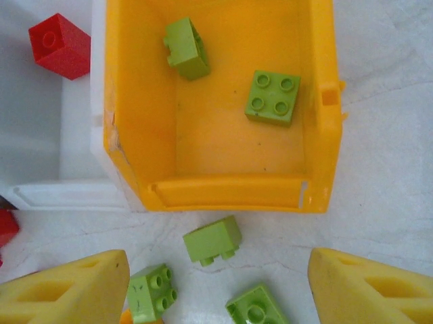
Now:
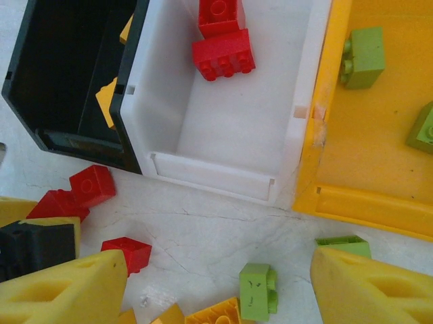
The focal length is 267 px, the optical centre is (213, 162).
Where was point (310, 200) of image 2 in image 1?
[155, 197]
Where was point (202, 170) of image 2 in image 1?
[64, 193]
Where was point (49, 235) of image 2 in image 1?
out of view
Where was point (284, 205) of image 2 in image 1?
[139, 207]
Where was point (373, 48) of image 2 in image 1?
[185, 39]
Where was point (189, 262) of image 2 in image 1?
hidden
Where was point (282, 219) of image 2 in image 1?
[164, 217]
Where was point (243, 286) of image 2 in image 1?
[126, 292]
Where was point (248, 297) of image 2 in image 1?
[133, 300]
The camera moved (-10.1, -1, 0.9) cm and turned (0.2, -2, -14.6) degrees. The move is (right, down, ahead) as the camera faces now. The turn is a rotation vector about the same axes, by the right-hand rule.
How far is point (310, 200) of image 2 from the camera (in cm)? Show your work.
In image 1: (155, 197)
Lens distortion: small
With the camera's turn undone = (155, 197) rotated by (-0.2, 2, 14.6) degrees = (158, 183)
Disparity in x = 158 - 310 = -152 px
Pixels from centre = 158 - 213 = -55 px
Depth = (focal length * move right - pixels from centre * move ahead) / disparity = (267 * (-10.1) - (-55) * 0.9) / (-152) = (-2696.7 - (-49.5)) / (-152) = -2647.2 / (-152) = 17.4 cm
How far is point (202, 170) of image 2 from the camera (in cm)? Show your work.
In image 1: (64, 193)
Lens distortion: small
With the camera's turn undone = (64, 193) rotated by (-0.2, 2, 14.6) degrees = (73, 157)
Disparity in x = 73 - 202 = -129 px
Pixels from centre = 73 - 213 = -140 px
Depth = (focal length * move right - pixels from centre * move ahead) / disparity = (267 * (-10.1) - (-140) * 0.9) / (-129) = (-2696.7 - (-126)) / (-129) = -2570.7 / (-129) = 19.9 cm
